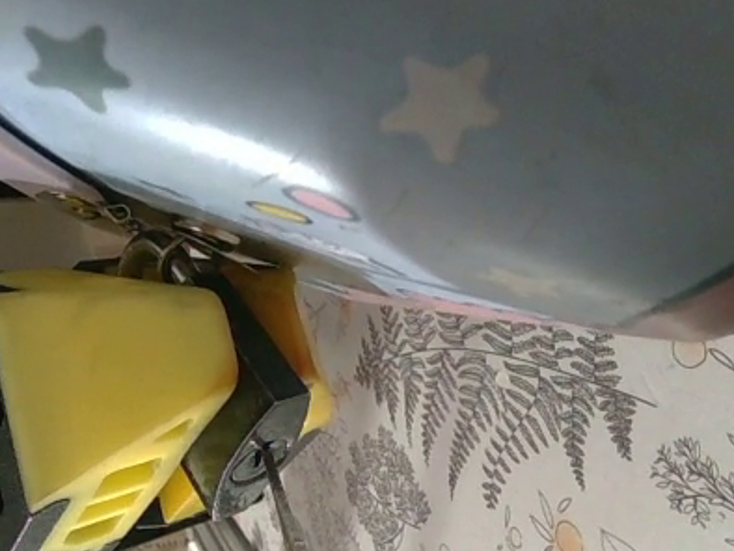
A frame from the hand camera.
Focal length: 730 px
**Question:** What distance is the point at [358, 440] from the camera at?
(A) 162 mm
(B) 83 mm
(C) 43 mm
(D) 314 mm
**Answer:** (D)

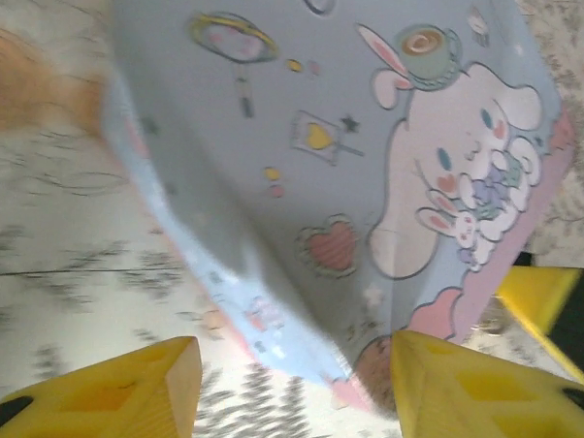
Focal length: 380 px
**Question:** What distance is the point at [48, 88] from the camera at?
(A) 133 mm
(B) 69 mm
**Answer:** (A)

